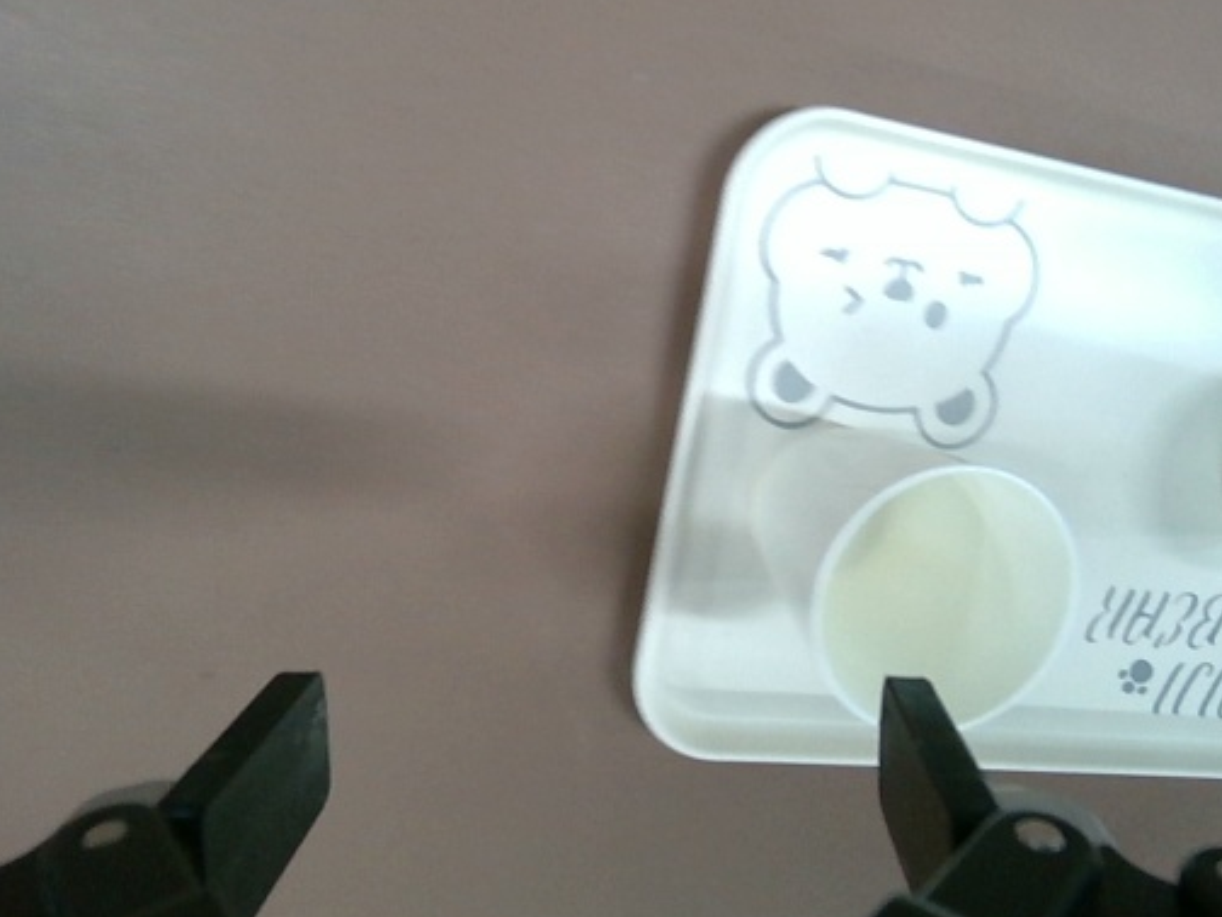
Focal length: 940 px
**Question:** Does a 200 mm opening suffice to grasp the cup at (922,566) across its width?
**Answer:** Yes.

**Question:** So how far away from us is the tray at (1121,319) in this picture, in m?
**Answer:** The camera is 0.335 m from the tray at (1121,319).

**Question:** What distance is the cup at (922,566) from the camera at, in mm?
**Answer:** 334 mm, roughly.

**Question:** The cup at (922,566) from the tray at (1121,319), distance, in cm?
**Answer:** Looks like 11.4 cm.

